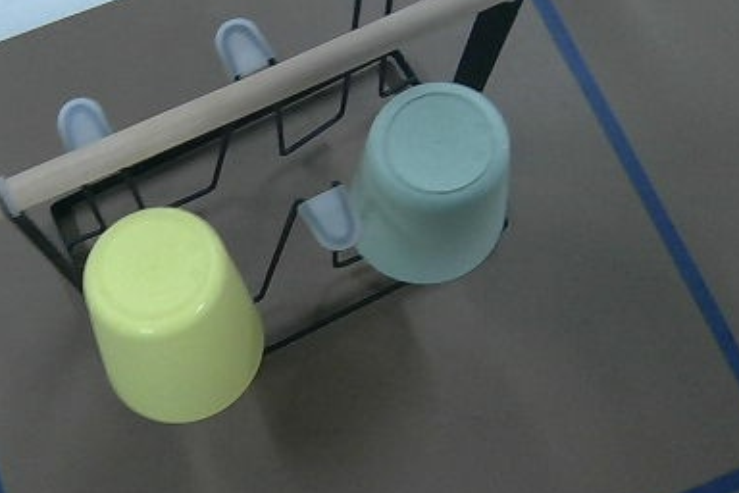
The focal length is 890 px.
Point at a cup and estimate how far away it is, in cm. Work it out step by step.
Position in the image: (174, 316)
Edges: (98, 348), (241, 281)
Span in the image = sqrt((241 - 98)^2 + (348 - 281)^2) = 158 px
Real span ≈ 6.6 cm
Distance = focal length * real span / span in the image = 890 * 6.6 / 158 = 37.2 cm
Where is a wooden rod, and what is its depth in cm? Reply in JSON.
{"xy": [54, 178], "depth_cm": 35.1}
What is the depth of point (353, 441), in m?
0.489
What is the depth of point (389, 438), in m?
0.489
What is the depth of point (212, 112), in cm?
35.4
